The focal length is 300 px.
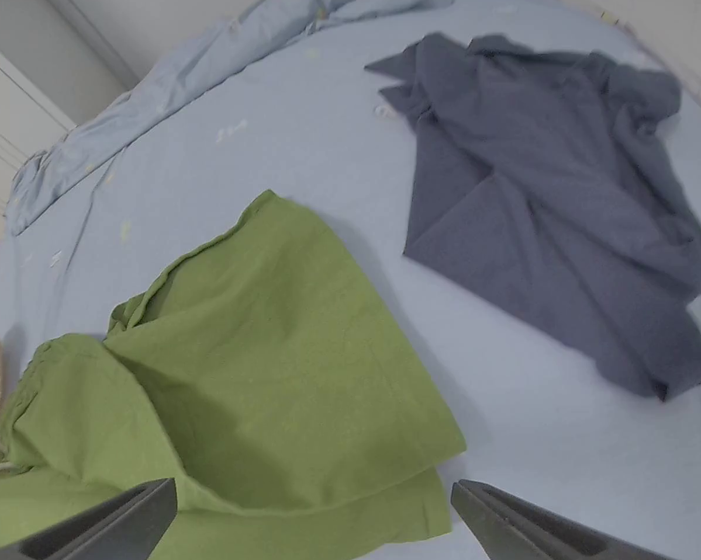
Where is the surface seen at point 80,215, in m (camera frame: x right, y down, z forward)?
(-0.502, -0.148, 0.445)

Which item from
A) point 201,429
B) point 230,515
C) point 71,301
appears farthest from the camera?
point 71,301

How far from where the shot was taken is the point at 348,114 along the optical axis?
1.088ft

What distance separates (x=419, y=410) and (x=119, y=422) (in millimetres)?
211

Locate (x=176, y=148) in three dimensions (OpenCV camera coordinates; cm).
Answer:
(-26.7, -22.1, 42.6)

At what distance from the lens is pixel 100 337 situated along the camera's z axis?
0.26 metres

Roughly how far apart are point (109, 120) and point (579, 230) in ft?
2.85

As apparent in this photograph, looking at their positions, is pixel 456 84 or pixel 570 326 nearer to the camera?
pixel 570 326

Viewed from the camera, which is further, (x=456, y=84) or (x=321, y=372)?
(x=456, y=84)

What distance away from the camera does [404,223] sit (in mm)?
233

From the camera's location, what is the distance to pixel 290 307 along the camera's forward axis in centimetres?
20.0

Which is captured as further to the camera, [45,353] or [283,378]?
[45,353]

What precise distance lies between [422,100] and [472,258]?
0.621 ft

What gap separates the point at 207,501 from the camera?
127 mm

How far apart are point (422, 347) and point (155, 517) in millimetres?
159

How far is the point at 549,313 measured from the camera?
159 mm

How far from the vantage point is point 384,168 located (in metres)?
0.27

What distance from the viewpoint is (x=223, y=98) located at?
473 mm

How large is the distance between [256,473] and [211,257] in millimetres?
180

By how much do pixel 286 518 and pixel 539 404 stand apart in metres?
0.16

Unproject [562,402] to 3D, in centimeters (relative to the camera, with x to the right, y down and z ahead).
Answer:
(12.0, 6.2, 14.3)

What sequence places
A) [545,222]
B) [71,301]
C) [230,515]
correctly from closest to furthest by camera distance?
1. [230,515]
2. [545,222]
3. [71,301]

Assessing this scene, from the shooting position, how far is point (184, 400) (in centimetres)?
17.6
